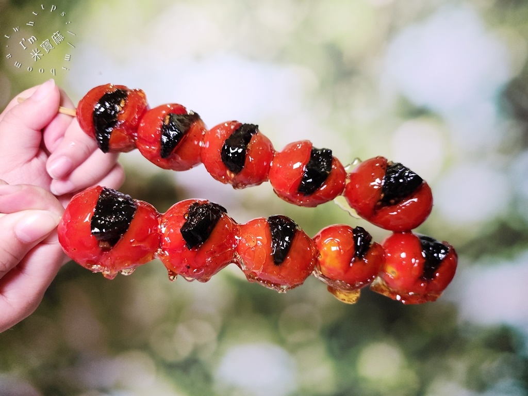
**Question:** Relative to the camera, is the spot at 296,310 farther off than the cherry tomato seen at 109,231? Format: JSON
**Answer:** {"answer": true}

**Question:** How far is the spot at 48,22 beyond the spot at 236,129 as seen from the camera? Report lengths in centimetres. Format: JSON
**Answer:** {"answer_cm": 4.0}

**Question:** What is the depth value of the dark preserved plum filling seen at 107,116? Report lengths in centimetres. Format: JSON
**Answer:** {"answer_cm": 19.1}

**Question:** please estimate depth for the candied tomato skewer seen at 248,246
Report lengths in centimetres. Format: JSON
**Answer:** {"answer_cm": 18.1}

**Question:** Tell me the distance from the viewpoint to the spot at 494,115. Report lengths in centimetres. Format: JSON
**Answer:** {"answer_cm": 22.8}

